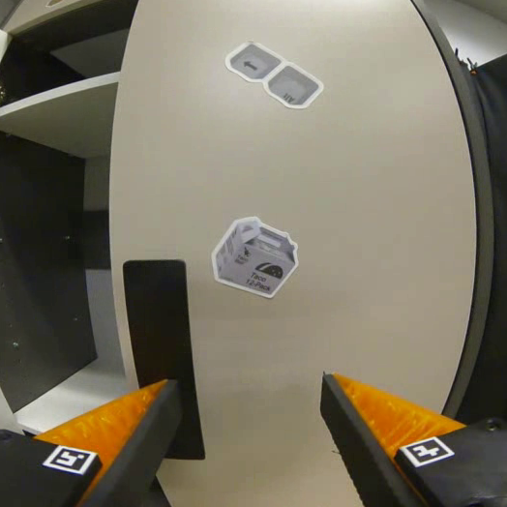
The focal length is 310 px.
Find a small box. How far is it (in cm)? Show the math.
Position in the image: (257, 249)
Endpoints: (221, 240), (288, 276)
Size in pixels = √((288 − 221)² + (276 − 240)²) = 76 px
Real size ≈ 4.4 cm
Depth = focal length × real size / size in pixels = 310 × 4.4 / 76 = 17.9 cm
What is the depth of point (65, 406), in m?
0.356
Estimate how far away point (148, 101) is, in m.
0.166
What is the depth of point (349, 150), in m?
0.173
